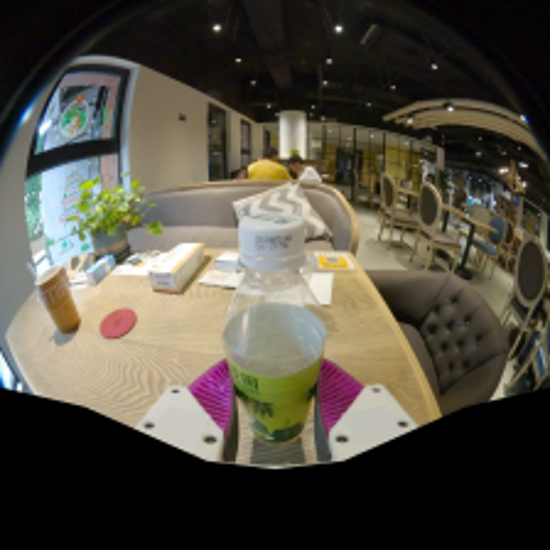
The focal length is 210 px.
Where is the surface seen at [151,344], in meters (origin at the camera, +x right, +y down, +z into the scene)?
(-0.201, 0.114, 0.288)

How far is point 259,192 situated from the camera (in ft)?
4.61

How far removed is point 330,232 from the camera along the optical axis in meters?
1.24

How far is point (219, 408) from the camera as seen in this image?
0.267ft

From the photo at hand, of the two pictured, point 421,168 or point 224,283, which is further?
point 421,168

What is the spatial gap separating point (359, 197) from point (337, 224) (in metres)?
5.07

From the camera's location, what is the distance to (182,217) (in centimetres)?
151.0

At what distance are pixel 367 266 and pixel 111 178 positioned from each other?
271.3cm

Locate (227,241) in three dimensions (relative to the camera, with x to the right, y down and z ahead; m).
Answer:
(-0.296, -0.192, 1.257)

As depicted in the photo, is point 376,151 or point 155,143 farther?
point 376,151

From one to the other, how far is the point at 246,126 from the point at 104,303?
605.2cm

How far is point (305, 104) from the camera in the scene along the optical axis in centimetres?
393.7

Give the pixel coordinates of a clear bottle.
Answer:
(276, 332)

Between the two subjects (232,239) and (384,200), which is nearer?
(232,239)

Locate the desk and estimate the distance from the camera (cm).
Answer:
(148, 357), 26.5 cm

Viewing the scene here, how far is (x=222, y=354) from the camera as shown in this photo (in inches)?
11.28

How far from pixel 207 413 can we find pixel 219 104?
4566 millimetres

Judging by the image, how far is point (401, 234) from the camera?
2.87 metres

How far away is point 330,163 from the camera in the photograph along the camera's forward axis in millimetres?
5480
